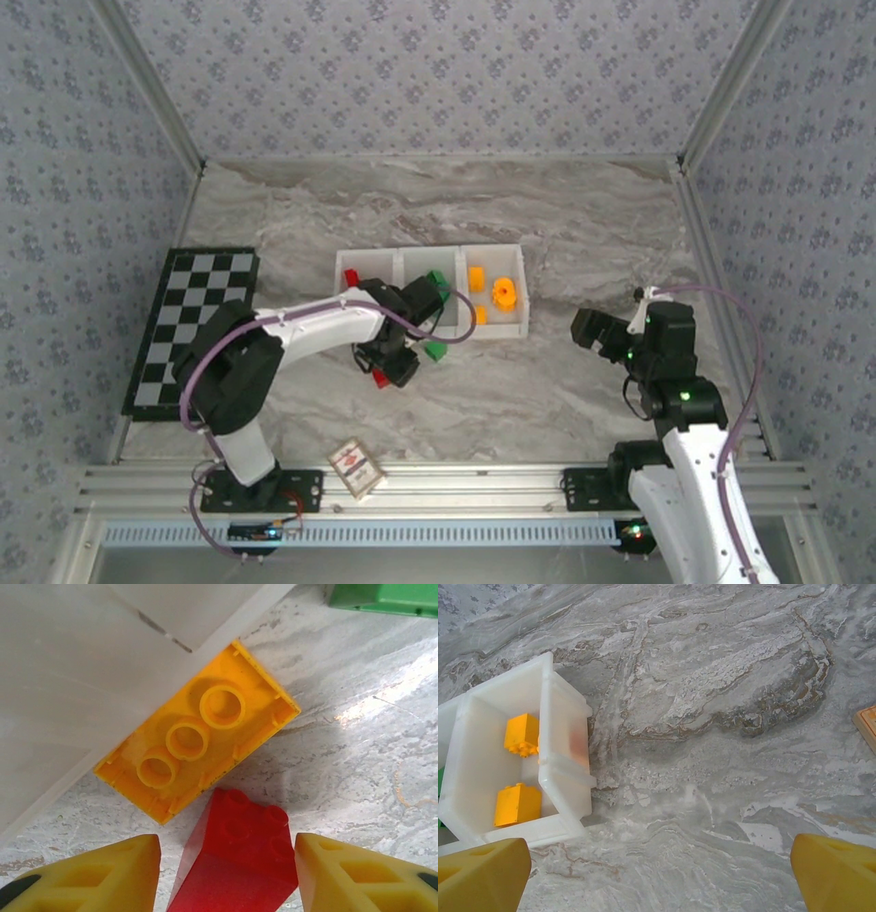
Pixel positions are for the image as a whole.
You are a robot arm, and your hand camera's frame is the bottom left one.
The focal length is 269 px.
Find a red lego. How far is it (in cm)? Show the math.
Position in the image: (236, 857)
Edge pixels: (200, 850), (296, 887)
Apparent size = √((296 - 200)² + (887 - 850)²) = 103 px
Actual size ≈ 3.0 cm
Distance from the camera = focal length · actual size / apparent size = 269 · 3.0 / 103 = 7.8 cm
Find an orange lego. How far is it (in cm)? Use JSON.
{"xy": [198, 731], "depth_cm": 8.1}
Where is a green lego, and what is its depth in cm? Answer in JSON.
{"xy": [383, 597], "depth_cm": 4.7}
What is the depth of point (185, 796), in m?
0.09
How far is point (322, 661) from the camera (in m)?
0.08
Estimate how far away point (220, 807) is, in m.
0.09
